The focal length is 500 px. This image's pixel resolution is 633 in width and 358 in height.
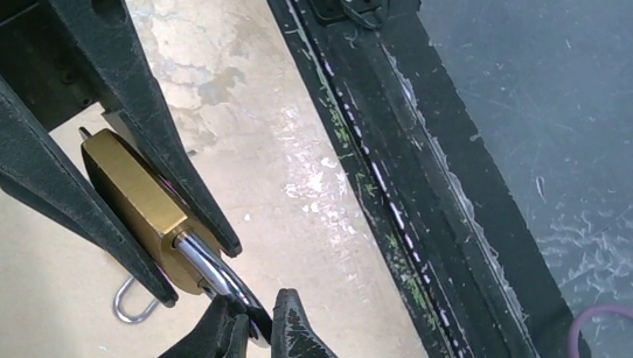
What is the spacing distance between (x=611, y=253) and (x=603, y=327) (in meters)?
0.070

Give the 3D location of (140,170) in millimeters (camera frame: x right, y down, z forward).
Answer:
(-48, -2, 133)

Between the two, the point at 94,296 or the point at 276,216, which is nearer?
the point at 94,296

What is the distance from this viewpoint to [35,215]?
1.283 feet

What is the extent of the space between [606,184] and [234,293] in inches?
18.58

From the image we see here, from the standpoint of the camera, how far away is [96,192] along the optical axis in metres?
0.131

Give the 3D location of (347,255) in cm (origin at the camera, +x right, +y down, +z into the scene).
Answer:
(2.6, 6.6, 42.8)

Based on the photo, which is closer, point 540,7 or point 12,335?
point 12,335

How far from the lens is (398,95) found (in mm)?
492

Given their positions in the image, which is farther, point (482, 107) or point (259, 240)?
point (482, 107)

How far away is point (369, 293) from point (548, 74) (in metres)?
0.299

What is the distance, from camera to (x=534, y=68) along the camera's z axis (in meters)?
0.530

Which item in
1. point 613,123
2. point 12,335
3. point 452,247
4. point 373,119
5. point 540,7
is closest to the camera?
point 12,335

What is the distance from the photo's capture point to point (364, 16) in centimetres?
51.2

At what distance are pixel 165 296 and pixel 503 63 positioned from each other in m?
0.470

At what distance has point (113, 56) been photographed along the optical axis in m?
0.127

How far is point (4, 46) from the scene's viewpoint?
0.410ft

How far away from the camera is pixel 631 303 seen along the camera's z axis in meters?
0.453

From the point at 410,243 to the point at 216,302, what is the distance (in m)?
0.337

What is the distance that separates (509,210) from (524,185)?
0.031 metres

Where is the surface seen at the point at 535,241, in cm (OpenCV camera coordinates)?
(19.6, 5.8, 45.8)

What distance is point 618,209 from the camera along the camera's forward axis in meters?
0.487

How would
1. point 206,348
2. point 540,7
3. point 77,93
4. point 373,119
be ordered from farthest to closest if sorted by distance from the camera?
1. point 540,7
2. point 373,119
3. point 77,93
4. point 206,348
